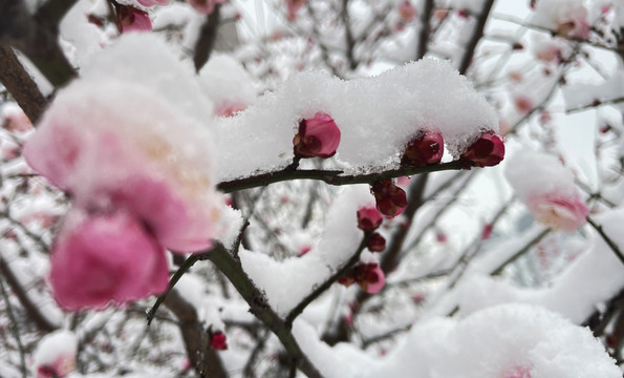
[INFO] the pink plum blossom seen at <129, 165> overall length: 0.027 m
[INFO] the dark brown branch seen at <332, 175> - width: 0.003 m
[INFO] the thin twig seen at <327, 282> physical width: 0.002 m
[INFO] width across the red flower bud seen at <317, 137>: 0.010 m
[INFO] the red flower bud seen at <317, 137> depth: 0.103 m
[INFO] the thin twig seen at <327, 282>/the dark brown branch seen at <332, 175> closer to camera: The dark brown branch
